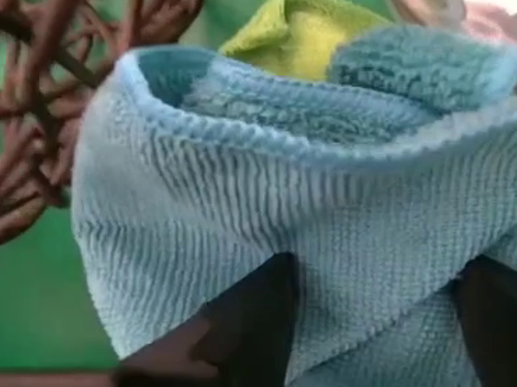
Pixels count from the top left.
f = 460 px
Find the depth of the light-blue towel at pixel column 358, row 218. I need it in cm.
9.3 cm

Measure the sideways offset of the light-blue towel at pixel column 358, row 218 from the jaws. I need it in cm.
left: 0.4 cm

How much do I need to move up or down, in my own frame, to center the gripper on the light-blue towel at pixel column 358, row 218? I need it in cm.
up: 2.1 cm

